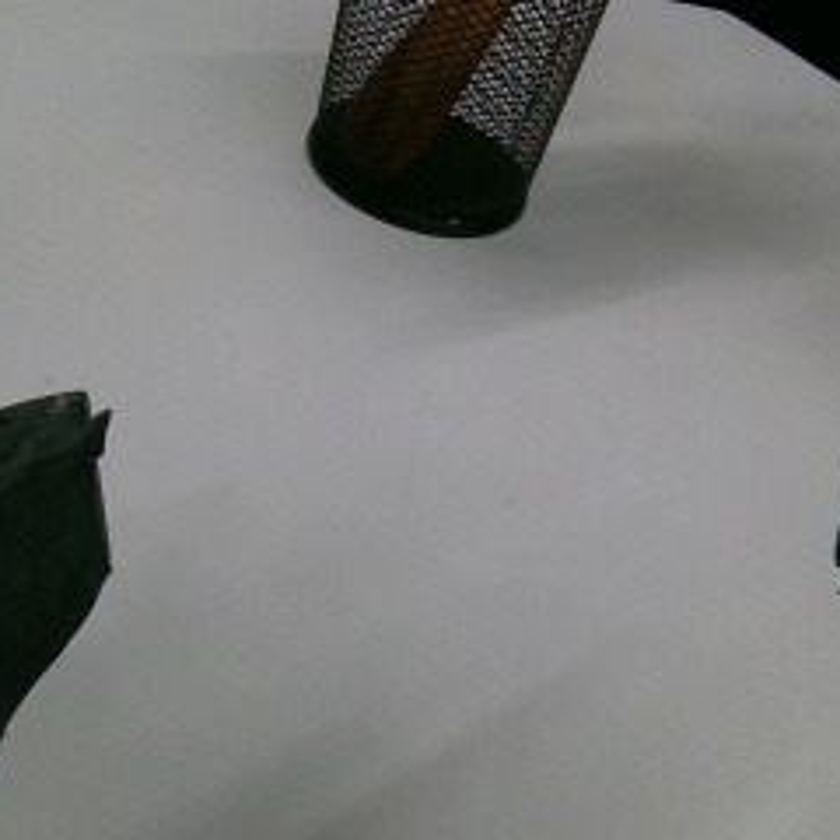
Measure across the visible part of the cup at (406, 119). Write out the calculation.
True size: about 8.1 cm
Edge pixels: (316, 119), (558, 119)
Size in the image = 558 - 316 = 242 px
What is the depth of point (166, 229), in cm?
22.0
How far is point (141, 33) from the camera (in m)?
0.295
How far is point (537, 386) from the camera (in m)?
0.219
